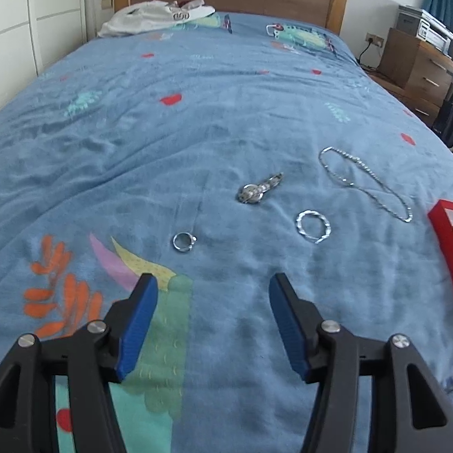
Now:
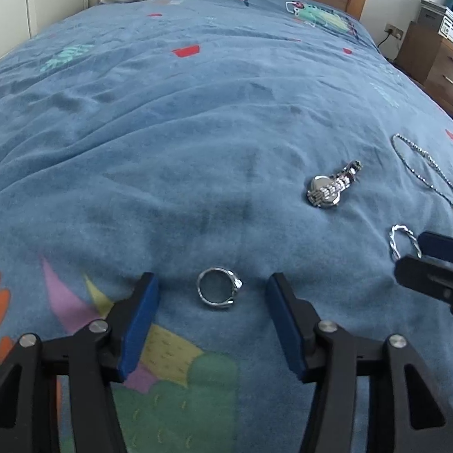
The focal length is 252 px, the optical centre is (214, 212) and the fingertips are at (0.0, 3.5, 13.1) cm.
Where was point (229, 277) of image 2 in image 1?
[189, 236]
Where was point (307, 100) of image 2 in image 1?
[254, 132]
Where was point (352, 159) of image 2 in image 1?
[278, 171]
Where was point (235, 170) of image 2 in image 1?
[195, 185]
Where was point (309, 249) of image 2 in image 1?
[235, 224]
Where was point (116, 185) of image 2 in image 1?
[131, 196]
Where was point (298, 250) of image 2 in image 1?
[228, 224]
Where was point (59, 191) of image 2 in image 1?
[100, 201]
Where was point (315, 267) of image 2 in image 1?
[237, 233]
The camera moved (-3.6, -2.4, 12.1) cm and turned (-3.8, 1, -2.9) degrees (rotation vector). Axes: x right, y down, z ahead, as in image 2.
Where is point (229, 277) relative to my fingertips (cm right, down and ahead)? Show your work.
In image 1: (189, 236)
Lens distortion: small
With the camera's turn undone = (189, 236) rotated by (3.8, -1, 2.9) degrees = (184, 218)
Shift in y = 218 - 277 = -59 px
Pixels from centre = 218 - 212 = 6 px
Depth = (focal length * move down - pixels from centre * move ahead) / shift = (252 * (-2.4) - 6 * 12.1) / (-59) = (-604.8 - 72.6) / (-59) = -677.4 / (-59) = 11.5 cm
Right of the camera = (x - centre x) * depth / focal length = (229 - 214) * 11.5 / 252 = 0.7 cm
Down from the camera = (y - centre y) * depth / focal length = (277 - 212) * 11.5 / 252 = 3.0 cm
From the fingertips = (right, down, depth) - fingertips = (0.7, 3.0, 11.5) - (0.0, 3.5, 13.1) = (0.7, -0.5, -1.6) cm
Is that point where the fingertips would close? yes
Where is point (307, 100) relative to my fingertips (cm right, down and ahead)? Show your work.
In image 1: (254, 132)
Lens distortion: too large to triangulate
Estimated depth ~ 22.6 cm
Right of the camera ~ 9.6 cm
Down from the camera ~ -11.4 cm
From the fingertips = (right, down, depth) - fingertips = (9.6, -11.4, 22.6) - (0.0, 3.5, 13.1) = (9.6, -14.9, 9.5) cm
Is that point where the fingertips would close? no
